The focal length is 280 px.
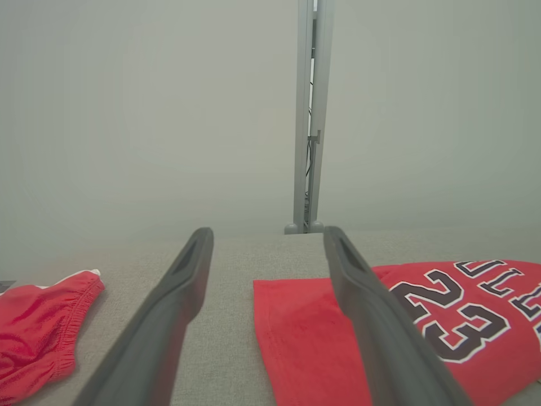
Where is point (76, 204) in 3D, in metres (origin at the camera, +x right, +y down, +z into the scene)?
(-0.512, 0.006, 0.725)

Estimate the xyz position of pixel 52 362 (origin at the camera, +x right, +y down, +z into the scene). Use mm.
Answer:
(-203, 149, 253)

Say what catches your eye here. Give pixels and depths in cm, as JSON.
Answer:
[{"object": "jersey", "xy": [306, 338], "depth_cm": 26.7}]

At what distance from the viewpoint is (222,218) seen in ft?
2.511

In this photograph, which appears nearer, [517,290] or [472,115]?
[517,290]

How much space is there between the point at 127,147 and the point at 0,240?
0.495m

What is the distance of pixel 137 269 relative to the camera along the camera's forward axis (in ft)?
1.367

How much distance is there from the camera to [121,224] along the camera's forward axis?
2.485ft

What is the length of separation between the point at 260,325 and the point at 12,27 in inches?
29.65

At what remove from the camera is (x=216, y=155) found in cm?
68.4

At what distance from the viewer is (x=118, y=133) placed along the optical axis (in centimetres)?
64.5

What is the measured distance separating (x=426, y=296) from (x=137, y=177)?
667 millimetres

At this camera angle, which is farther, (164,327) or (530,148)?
(530,148)

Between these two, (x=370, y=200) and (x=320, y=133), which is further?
(x=370, y=200)

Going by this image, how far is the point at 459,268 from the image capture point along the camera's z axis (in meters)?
0.294

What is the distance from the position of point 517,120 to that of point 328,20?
0.534 meters

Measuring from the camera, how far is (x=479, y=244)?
0.453 metres

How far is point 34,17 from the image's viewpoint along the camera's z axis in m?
0.526
